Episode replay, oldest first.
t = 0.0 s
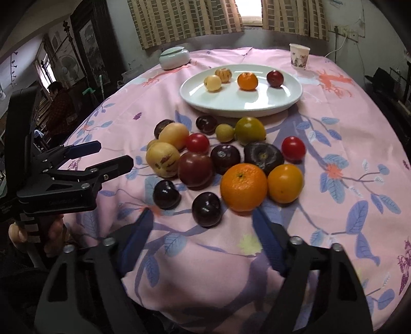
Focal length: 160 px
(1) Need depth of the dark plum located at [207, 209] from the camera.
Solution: Depth: 13.7 centimeters.
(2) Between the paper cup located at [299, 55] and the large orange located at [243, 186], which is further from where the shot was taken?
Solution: It's the paper cup.
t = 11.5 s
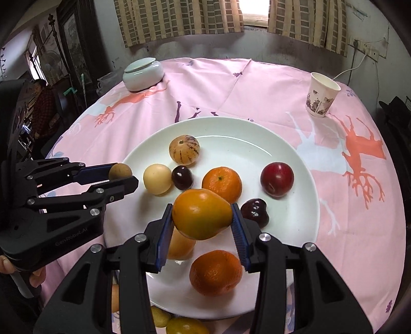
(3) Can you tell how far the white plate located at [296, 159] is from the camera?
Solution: Estimated at 17.6 centimeters.
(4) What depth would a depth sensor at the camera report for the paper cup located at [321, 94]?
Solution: Maybe 22.0 centimeters.
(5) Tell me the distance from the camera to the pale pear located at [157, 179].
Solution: Looks like 18.0 centimeters.
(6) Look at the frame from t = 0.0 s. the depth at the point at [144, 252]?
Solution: Looks like 11.6 centimeters.
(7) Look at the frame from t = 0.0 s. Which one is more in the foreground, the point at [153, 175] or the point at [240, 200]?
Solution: The point at [240, 200] is closer to the camera.
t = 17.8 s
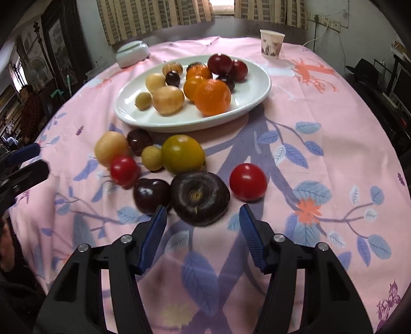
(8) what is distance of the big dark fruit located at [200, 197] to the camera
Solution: 11.8 centimeters or so.
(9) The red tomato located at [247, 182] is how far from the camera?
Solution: Maybe 11.8 centimeters.
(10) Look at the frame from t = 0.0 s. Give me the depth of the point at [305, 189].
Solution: The camera is 15.0 centimeters from the point at [305, 189].
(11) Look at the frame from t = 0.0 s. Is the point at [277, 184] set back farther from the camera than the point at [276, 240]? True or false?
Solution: true
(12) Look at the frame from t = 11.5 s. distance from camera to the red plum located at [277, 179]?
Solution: Close to 15.6 centimeters.
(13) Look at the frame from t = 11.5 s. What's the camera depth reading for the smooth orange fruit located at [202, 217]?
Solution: 9.4 centimeters from the camera.
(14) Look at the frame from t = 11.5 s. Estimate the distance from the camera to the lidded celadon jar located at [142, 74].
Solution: The camera is 38.7 centimeters from the lidded celadon jar located at [142, 74].
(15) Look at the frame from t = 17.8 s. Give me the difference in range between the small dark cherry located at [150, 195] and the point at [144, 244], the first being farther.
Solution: It's 4.9 centimeters deeper.
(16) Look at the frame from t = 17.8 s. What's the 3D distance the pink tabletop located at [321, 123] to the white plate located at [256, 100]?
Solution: Around 10.1 centimeters, point to point.
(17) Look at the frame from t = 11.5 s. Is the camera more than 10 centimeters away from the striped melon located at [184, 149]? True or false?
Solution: true
